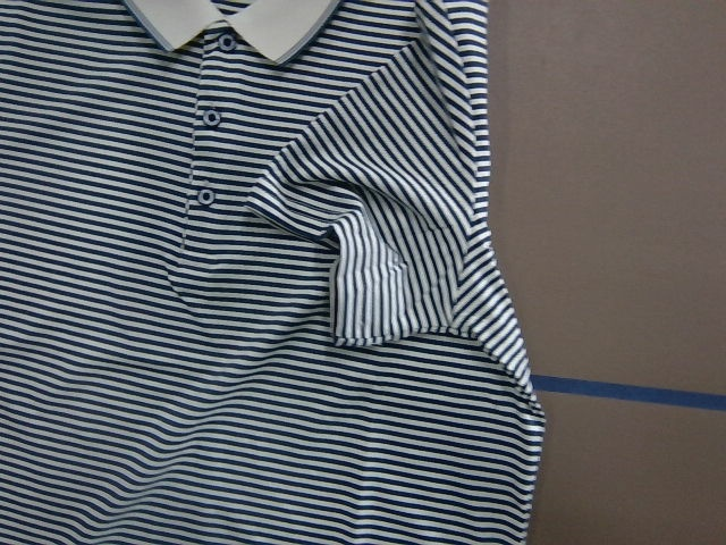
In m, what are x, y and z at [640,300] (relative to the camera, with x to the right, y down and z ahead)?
(0.173, 0.019, 0.329)

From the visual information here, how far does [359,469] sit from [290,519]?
0.06m

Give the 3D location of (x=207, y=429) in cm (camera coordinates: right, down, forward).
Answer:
(-10.2, 10.3, 33.9)

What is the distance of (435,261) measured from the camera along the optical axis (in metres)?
0.33

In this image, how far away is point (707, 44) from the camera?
1.066 ft

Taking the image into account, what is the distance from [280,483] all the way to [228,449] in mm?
40

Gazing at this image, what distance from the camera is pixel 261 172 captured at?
0.34 meters

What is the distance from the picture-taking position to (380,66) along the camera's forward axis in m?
0.33

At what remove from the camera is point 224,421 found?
1.110 ft

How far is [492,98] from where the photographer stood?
0.33 m

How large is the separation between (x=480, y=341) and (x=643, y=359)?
0.11 meters

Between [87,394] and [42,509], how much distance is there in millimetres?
83

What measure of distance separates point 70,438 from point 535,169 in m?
0.35

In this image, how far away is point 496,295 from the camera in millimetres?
322

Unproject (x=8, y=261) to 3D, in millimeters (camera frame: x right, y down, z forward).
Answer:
(-232, -6, 341)

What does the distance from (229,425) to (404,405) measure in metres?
0.11

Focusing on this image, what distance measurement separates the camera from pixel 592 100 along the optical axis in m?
0.33

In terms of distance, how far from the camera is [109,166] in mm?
340
